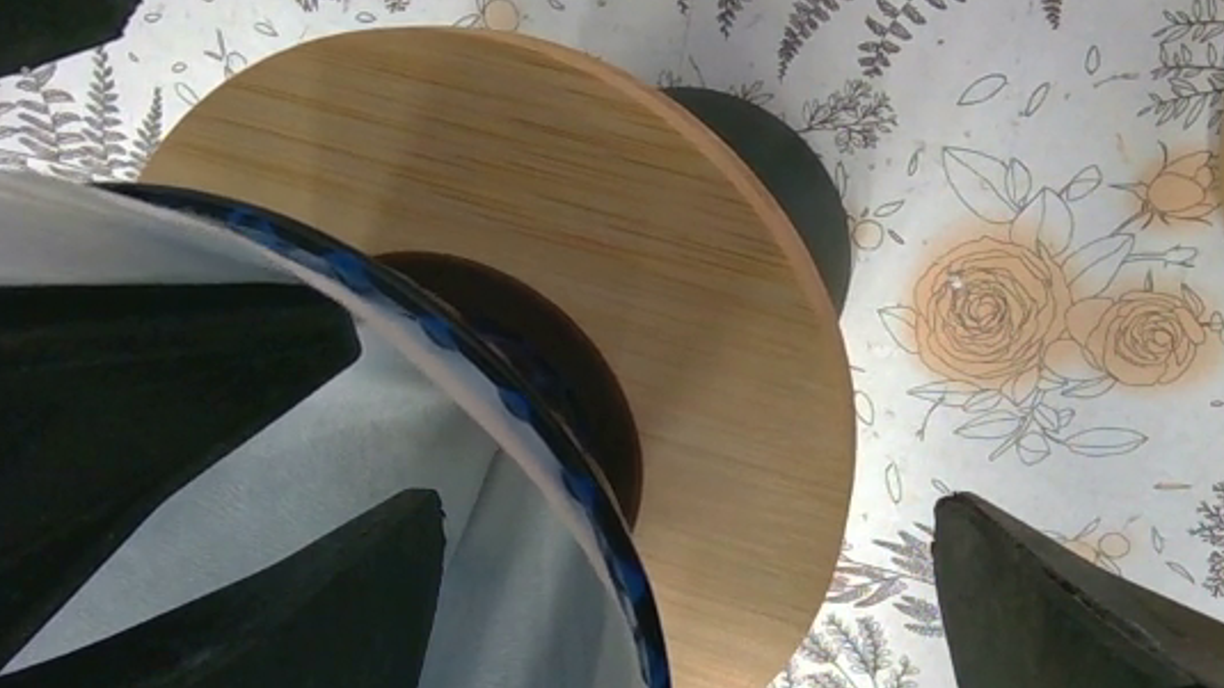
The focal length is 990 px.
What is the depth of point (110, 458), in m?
0.097
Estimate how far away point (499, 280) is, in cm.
13.5
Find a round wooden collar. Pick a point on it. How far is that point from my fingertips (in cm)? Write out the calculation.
Where the fingertips would meet: at (685, 510), depth ≈ 14.9 cm
Round wooden collar: at (477, 147), depth ≈ 13.0 cm
Forward = object depth - fingertip depth = 13.0 - 14.9 = -1.9 cm
Right of the fingertips ≈ -2.7 cm
Down from the fingertips ≈ -5.0 cm
Distance = sqrt(forward^2 + right^2 + down^2) = sqrt((-1.9)^2 + (-2.7)^2 + (-5.0)^2) = 6.0 cm
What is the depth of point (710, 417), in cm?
13.5
